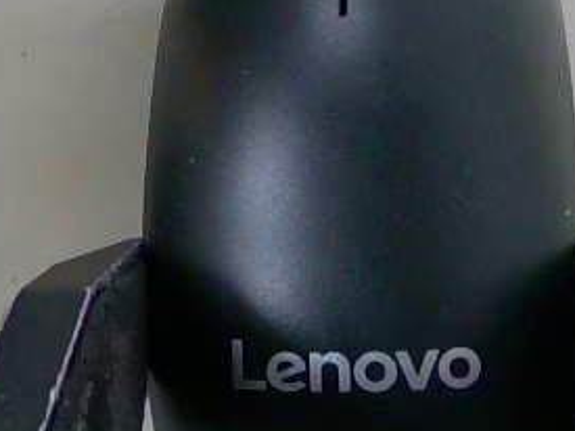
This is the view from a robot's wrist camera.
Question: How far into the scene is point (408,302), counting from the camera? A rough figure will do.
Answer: It's about 0.08 m away.

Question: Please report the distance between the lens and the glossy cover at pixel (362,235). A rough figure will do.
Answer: It's about 0.08 m away.

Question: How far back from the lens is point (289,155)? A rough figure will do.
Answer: Approximately 0.09 m.

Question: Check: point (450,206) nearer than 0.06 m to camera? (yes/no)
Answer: no

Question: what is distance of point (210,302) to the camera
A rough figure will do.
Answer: Estimated at 0.09 m.

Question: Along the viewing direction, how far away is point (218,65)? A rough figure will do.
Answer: Depth: 0.10 m.

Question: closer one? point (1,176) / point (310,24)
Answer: That would be point (310,24).

